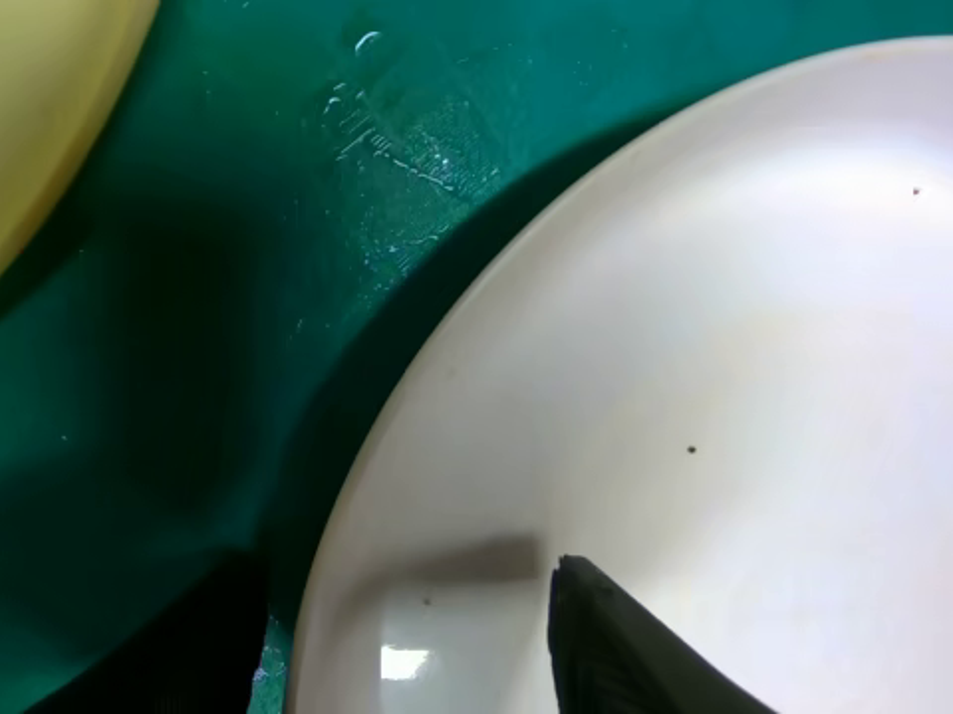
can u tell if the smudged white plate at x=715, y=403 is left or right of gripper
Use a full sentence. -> With respect to the fingers, the smudged white plate at x=715, y=403 is located on the right.
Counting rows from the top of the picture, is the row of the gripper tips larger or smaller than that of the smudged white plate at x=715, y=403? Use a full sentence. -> The row number is larger for the gripper tips.
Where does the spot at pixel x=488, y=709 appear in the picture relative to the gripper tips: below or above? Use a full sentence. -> The spot at pixel x=488, y=709 appears below the gripper tips in the picture.
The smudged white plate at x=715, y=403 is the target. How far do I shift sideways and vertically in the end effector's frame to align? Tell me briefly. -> Go 0.051 meters right and 0.020 meters up.
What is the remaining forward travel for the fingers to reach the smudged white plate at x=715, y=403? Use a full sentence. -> Only counting the approach direction, the smudged white plate at x=715, y=403 is forward of the fingertip plane by 0.019 meters.
